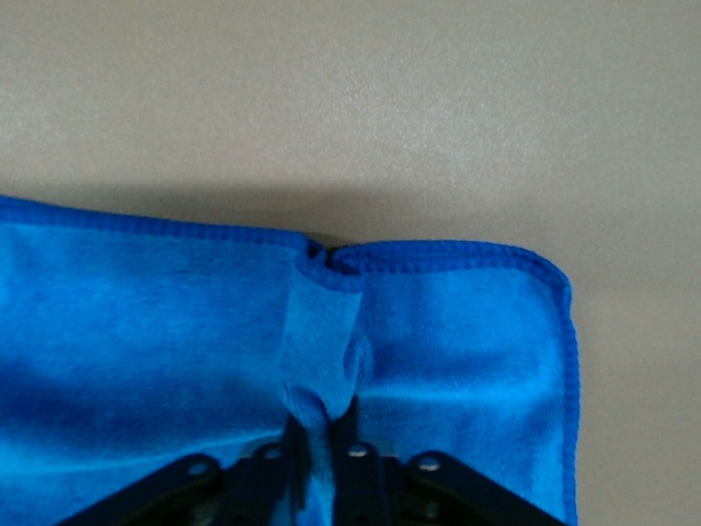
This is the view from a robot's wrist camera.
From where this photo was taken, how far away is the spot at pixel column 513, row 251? 14.6 cm
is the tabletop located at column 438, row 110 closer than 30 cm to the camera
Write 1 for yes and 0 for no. 1
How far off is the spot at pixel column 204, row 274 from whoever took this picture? 14.2 cm
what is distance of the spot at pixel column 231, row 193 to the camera 14.1 cm
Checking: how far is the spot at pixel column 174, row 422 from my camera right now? 14.6 cm
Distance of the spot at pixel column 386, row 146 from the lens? 13.8 cm
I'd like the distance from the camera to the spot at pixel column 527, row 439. 15.4 cm
